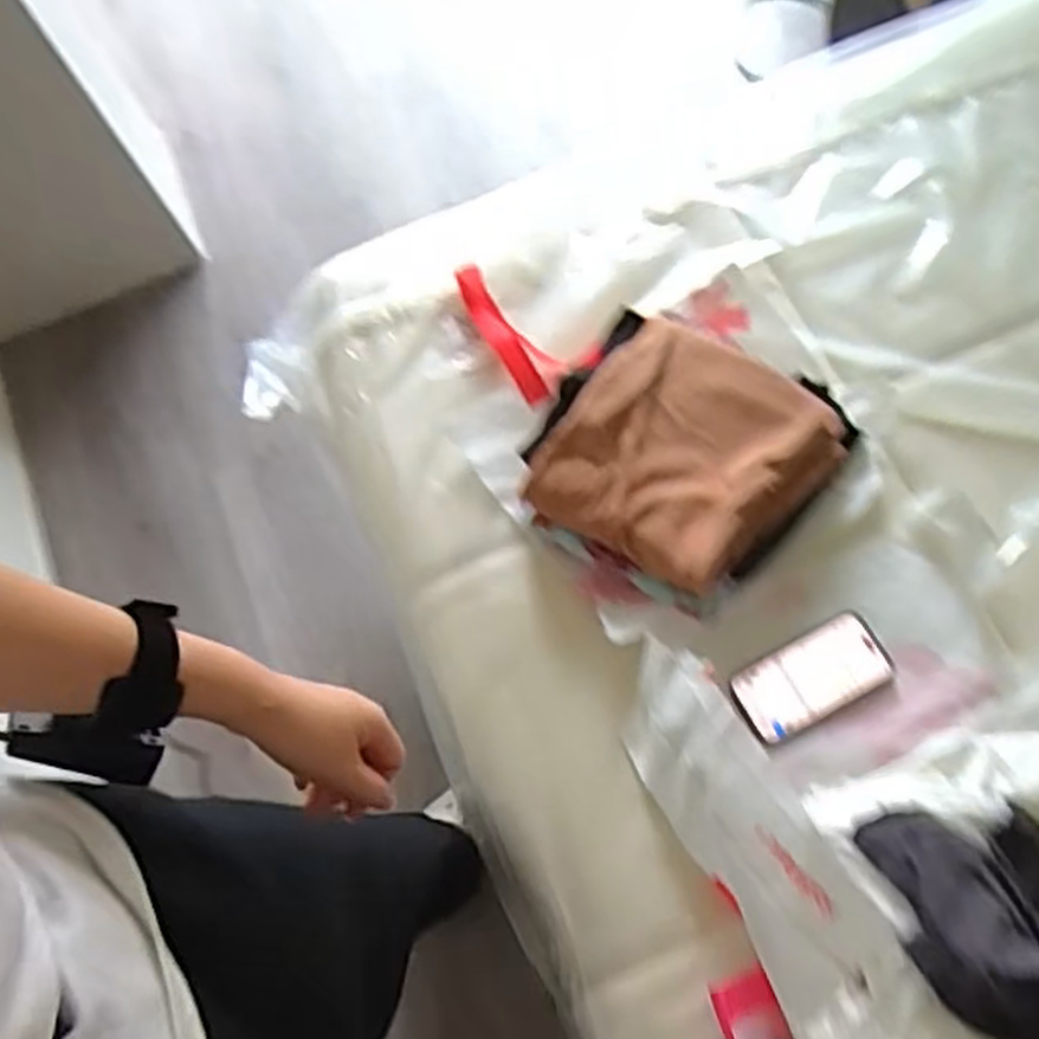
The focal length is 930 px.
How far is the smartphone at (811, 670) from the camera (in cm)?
90.1
